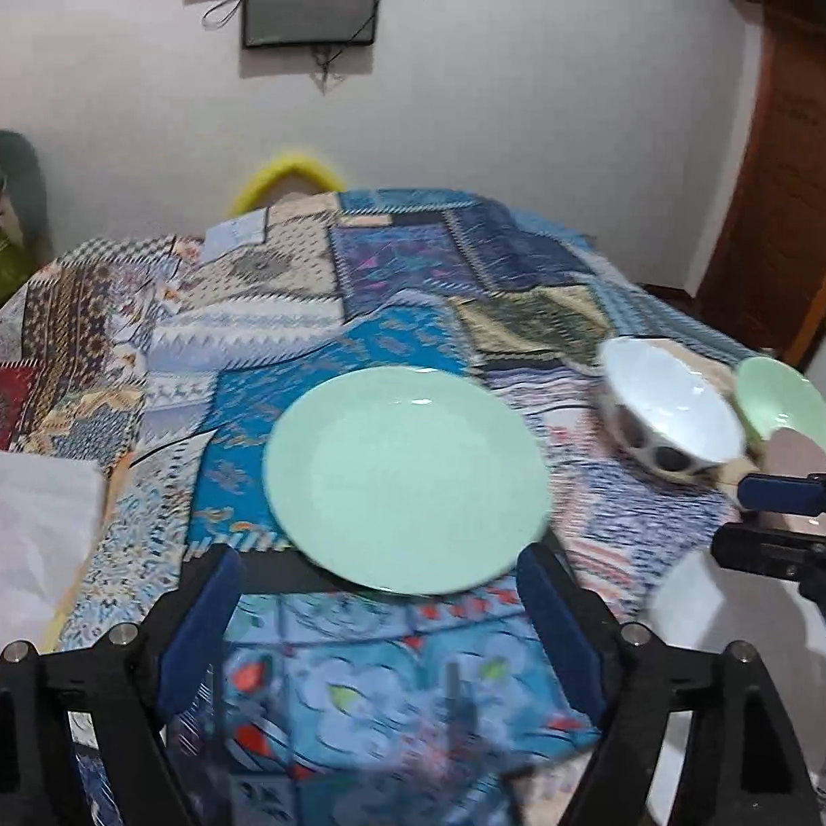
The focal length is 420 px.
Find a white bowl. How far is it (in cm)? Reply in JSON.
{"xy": [660, 409], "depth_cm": 31.5}
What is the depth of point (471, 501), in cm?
25.7
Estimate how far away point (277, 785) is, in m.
0.14
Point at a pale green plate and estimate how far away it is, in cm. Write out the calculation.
Location: (404, 479)
Edges: (263, 480), (548, 480)
Span in pixels = 548 - 263 = 285 px
Actual span ~ 18.1 cm
Depth = focal length * actual span / span in pixels = 420 * 18.1 / 285 = 26.7 cm
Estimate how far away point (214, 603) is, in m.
0.09
